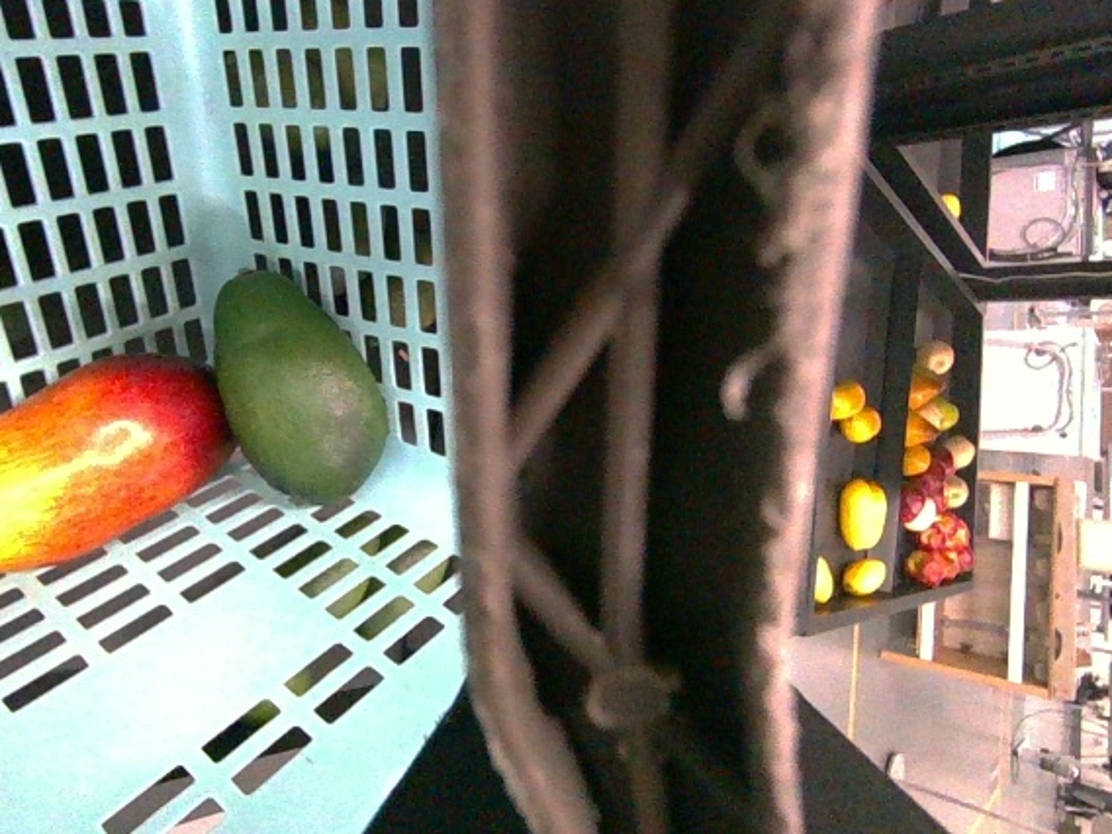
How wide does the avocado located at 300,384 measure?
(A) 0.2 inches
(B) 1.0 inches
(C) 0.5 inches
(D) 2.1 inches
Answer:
(D) 2.1 inches
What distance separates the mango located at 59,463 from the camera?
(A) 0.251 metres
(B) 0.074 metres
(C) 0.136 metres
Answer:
(A) 0.251 metres
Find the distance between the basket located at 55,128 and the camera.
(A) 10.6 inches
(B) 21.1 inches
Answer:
(A) 10.6 inches
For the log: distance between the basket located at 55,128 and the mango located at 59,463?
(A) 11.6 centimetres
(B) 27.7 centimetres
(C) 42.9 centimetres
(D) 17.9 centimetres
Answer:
(A) 11.6 centimetres
